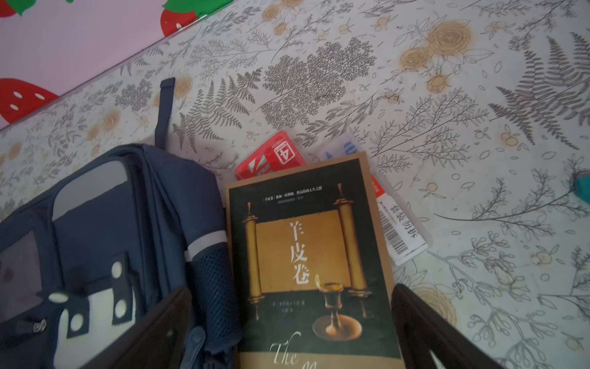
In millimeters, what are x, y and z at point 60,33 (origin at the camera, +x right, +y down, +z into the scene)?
(-410, -244, 366)

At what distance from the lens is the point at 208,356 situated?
6.46 inches

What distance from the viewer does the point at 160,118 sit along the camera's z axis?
32.4 centimetres

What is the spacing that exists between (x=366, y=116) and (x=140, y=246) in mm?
262

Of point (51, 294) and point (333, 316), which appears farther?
point (51, 294)

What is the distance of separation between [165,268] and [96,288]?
0.273 feet

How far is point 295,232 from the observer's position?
0.187 meters

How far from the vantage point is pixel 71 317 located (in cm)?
20.5

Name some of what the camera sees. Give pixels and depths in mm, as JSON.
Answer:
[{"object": "red card pack", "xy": [272, 156], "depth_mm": 240}, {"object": "book", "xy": [306, 255], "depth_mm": 180}]

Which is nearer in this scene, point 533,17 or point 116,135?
point 533,17

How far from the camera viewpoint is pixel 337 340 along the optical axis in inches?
6.27

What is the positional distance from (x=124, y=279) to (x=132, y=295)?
0.016m

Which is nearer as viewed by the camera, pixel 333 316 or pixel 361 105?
pixel 333 316

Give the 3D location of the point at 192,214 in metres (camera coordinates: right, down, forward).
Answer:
(-0.092, 0.030, 0.192)

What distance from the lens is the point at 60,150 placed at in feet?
1.247

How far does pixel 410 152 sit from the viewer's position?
0.211 metres

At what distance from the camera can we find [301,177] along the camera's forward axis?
195mm

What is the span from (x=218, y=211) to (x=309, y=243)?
93 millimetres
